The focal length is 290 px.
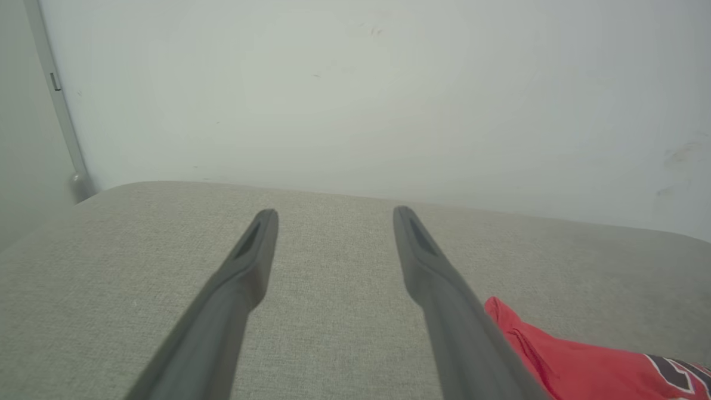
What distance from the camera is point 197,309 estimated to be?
0.066m

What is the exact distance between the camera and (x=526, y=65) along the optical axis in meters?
0.560

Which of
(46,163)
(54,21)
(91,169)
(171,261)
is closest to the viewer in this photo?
(171,261)

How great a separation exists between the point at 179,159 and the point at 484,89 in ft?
2.261

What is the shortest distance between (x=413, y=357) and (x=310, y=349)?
0.081 meters

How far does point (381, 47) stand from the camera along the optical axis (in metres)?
0.549

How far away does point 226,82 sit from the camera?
0.584m

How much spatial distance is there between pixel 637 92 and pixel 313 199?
69.2 centimetres

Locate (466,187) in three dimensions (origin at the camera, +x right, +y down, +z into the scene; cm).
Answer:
(25.8, -3.0, 68.1)

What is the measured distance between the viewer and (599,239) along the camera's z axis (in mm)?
435

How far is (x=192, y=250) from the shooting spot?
309 mm

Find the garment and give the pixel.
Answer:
(589,372)

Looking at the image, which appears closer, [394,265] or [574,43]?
[394,265]

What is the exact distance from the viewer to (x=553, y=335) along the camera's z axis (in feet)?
0.864

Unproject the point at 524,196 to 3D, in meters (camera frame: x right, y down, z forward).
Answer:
(0.398, -0.009, 0.692)

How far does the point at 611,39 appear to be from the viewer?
536 mm

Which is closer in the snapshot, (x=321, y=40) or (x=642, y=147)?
(x=321, y=40)

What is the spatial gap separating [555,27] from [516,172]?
0.292m
